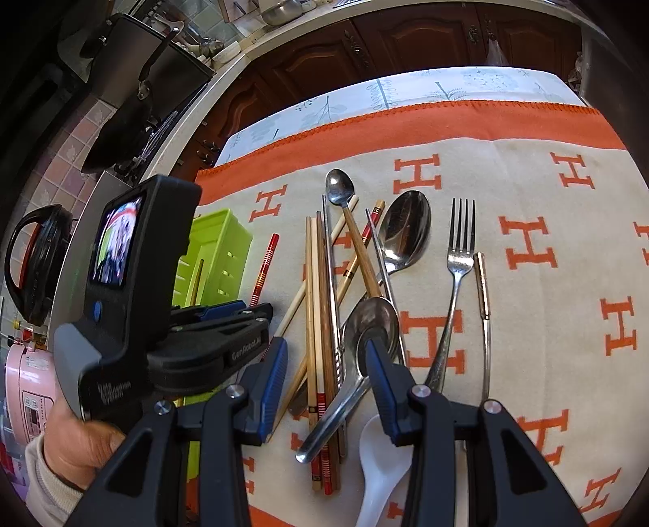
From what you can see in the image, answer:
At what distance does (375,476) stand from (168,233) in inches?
7.75

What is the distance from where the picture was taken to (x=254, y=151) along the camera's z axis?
35.2cm

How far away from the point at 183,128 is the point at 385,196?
0.478m

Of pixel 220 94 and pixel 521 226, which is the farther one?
pixel 220 94

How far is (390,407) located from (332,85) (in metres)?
0.894

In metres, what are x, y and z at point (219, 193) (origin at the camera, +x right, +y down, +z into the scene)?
(-0.170, -0.137, 0.356)

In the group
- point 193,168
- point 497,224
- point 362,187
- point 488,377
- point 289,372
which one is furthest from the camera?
point 193,168

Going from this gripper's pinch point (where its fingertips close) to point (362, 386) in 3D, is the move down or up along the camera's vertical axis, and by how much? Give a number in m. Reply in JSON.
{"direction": "down", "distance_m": 0.041}

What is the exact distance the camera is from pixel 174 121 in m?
0.480

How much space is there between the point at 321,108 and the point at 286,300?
318 millimetres

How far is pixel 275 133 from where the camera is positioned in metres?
0.363

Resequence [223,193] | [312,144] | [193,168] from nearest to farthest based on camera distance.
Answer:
[312,144] < [223,193] < [193,168]

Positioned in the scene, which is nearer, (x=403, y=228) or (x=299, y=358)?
(x=403, y=228)

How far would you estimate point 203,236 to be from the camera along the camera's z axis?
12.05 inches

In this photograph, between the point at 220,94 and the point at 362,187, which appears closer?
the point at 362,187

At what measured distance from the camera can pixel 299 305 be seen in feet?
0.720

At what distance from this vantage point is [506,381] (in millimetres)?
124

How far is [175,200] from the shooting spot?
9.6 cm

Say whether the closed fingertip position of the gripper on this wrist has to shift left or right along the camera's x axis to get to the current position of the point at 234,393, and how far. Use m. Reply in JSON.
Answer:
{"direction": "left", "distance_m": 0.033}

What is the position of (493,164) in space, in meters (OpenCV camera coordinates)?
(0.157, -0.108, 0.175)

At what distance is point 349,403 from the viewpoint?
0.158 m

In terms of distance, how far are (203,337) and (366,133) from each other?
0.891 feet

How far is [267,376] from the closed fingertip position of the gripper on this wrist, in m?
0.046

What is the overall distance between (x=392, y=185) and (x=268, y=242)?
14.2cm

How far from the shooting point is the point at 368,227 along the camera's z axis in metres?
0.209

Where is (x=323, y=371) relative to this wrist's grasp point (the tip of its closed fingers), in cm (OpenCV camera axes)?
(-0.2, 3.3, 4.9)

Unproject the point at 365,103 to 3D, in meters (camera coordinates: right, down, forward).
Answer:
(0.058, -0.253, 0.289)
